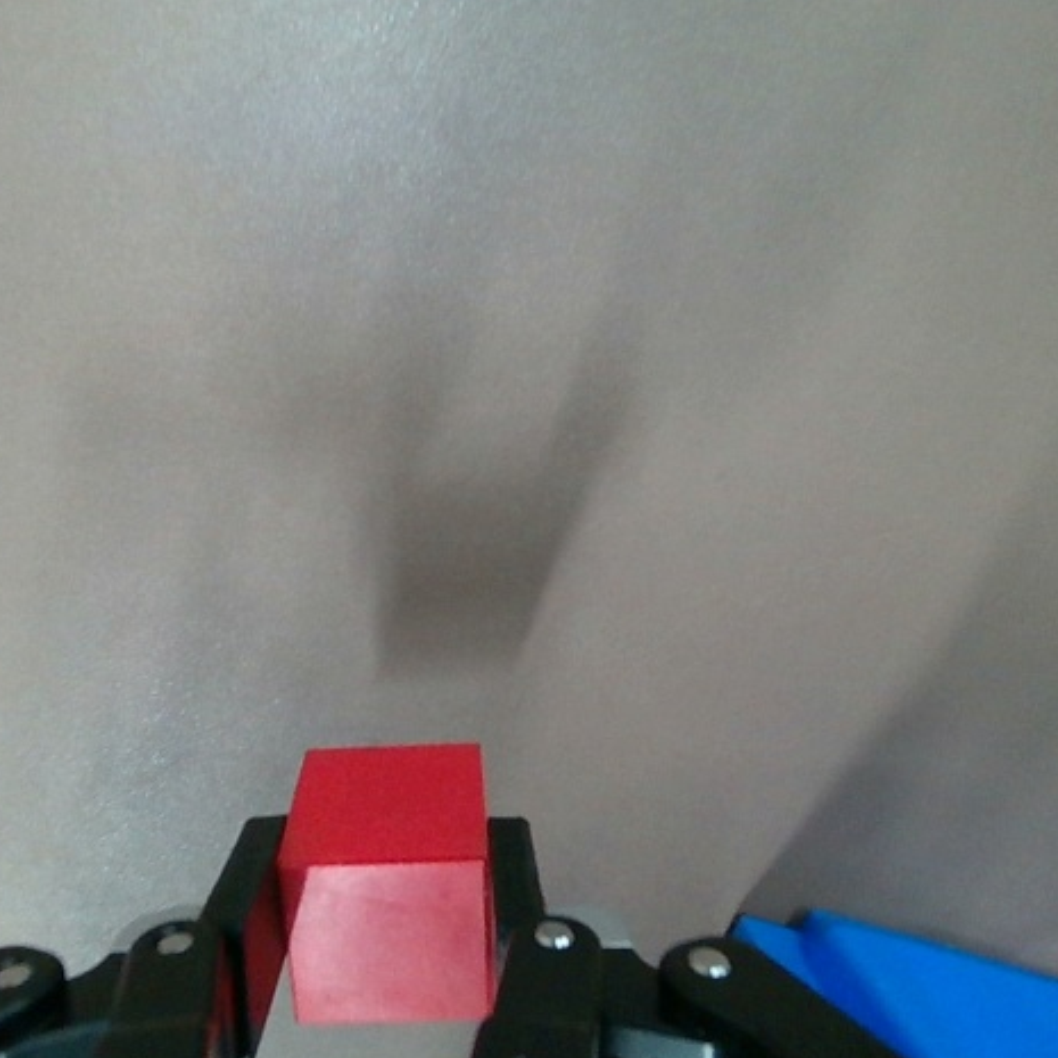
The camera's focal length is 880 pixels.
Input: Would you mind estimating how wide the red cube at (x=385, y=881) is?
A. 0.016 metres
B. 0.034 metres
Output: B
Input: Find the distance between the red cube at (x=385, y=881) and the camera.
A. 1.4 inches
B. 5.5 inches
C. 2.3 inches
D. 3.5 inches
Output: B
